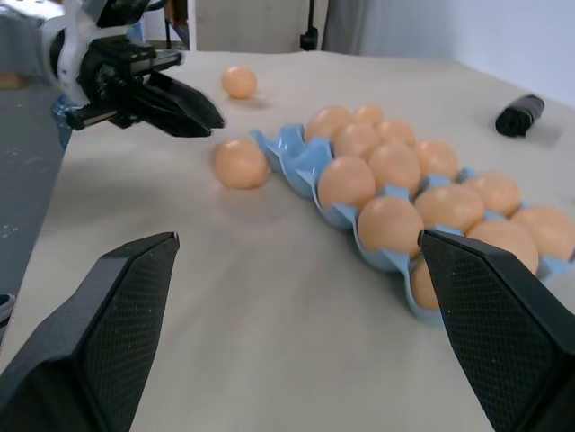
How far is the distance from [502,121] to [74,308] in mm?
558

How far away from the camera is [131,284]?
71 millimetres

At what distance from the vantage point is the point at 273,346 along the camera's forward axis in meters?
0.18

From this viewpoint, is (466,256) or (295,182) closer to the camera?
(466,256)

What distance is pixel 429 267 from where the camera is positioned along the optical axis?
0.329 feet

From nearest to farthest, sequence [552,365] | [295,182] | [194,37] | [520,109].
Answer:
[552,365]
[295,182]
[520,109]
[194,37]

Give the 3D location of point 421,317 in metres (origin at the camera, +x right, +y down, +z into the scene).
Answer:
(0.080, 0.059, 0.204)

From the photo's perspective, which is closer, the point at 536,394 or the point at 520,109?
the point at 536,394

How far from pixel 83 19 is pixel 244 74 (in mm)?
245

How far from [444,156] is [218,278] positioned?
204 millimetres

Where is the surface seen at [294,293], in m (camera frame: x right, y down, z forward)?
(0.006, 0.048, 0.216)

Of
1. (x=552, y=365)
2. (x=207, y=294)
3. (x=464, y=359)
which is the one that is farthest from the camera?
(x=207, y=294)

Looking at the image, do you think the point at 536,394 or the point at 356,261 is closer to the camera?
the point at 536,394

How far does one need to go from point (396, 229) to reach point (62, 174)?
0.844 ft

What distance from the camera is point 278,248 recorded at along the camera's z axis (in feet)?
0.82

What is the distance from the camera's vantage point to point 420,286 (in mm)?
194

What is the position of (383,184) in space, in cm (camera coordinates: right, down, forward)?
(7.6, -2.3, 27.0)

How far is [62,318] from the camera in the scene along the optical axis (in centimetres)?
6.1

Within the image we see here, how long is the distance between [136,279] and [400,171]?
231mm

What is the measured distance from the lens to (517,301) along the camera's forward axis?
0.06 metres

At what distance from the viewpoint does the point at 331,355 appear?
7.20 inches

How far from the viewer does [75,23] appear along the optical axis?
0.790ft

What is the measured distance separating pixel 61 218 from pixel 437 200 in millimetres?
262
